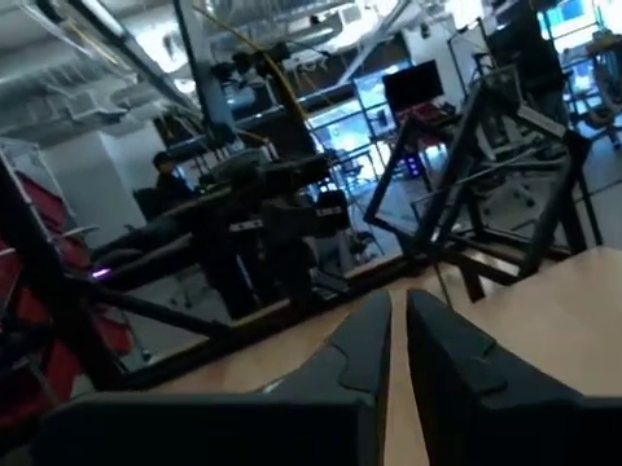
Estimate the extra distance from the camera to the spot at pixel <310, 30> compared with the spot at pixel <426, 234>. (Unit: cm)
405
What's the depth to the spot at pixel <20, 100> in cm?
426
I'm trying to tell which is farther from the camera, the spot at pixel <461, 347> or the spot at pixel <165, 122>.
spot at pixel <165, 122>
